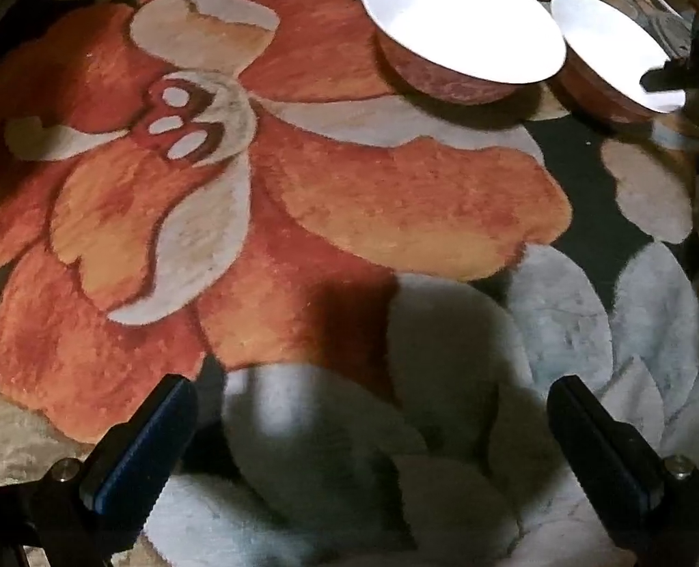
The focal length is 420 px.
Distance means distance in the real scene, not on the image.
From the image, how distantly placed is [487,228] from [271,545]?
0.177 metres

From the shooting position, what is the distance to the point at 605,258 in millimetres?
202

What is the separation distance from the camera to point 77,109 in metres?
0.197

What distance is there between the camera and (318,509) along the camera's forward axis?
0.155m

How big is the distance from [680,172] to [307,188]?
0.268 meters

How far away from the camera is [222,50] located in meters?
0.219

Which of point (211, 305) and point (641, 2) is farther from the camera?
point (641, 2)

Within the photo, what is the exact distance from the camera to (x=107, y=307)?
16.9cm

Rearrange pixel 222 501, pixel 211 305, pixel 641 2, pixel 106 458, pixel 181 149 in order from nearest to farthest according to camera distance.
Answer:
pixel 106 458 → pixel 222 501 → pixel 211 305 → pixel 181 149 → pixel 641 2

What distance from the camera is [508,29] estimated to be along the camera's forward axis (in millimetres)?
205

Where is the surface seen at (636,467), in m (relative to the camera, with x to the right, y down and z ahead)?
(0.057, 0.039, 0.065)

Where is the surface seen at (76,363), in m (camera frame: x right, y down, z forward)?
(-0.124, 0.037, 0.160)

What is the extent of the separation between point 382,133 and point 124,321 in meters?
0.157

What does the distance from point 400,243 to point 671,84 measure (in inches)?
7.29

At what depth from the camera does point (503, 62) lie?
0.209m

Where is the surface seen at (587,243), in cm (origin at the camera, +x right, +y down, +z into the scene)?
(13.0, -2.1, 20.4)

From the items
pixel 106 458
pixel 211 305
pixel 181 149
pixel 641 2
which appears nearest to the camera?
pixel 106 458

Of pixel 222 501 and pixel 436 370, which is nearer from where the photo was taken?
pixel 222 501

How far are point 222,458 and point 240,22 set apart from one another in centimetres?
25.0

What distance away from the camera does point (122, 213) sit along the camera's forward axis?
182 mm

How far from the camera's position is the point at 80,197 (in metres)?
0.182

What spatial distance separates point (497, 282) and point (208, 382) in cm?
13.7

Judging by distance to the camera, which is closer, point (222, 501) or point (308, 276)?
point (222, 501)
